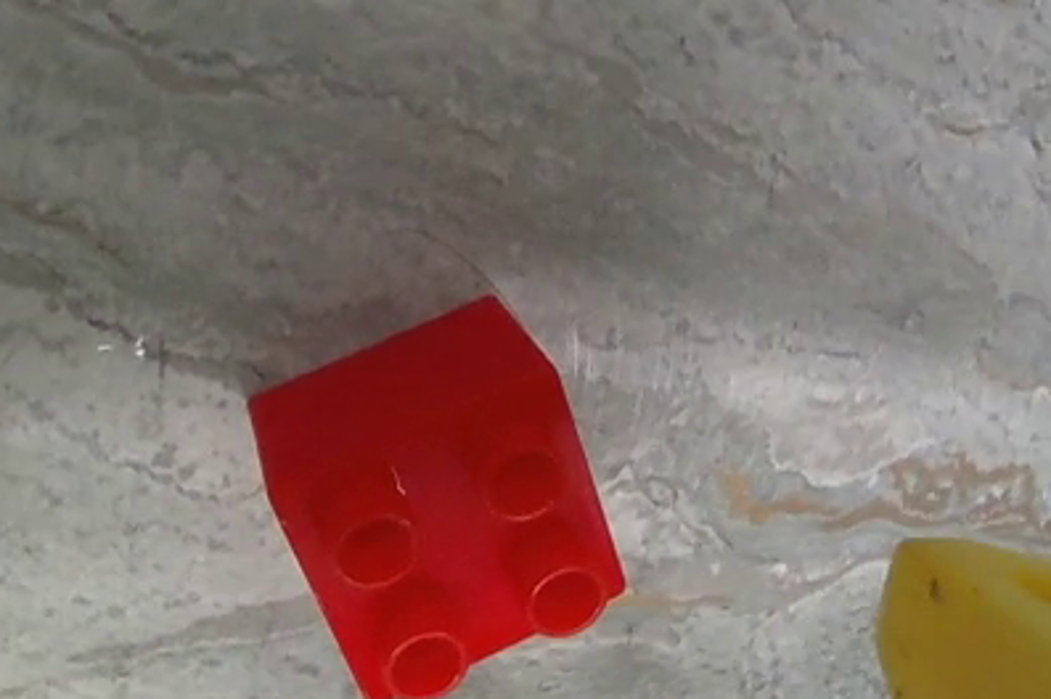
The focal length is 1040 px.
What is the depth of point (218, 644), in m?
0.13
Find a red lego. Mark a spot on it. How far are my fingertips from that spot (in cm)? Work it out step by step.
Where the fingertips would meet: at (411, 596), depth ≈ 9.3 cm
Red lego: at (422, 462), depth ≈ 10.2 cm
Forward = object depth - fingertip depth = 10.2 - 9.3 = 0.9 cm
Right of the fingertips ≈ 0.1 cm
Down from the fingertips ≈ -1.0 cm
Straight-line distance = sqrt(forward^2 + right^2 + down^2) = sqrt(0.9^2 + 0.1^2 + (-1.0)^2) = 1.3 cm
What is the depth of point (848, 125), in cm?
12.6
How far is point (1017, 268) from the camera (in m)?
0.14
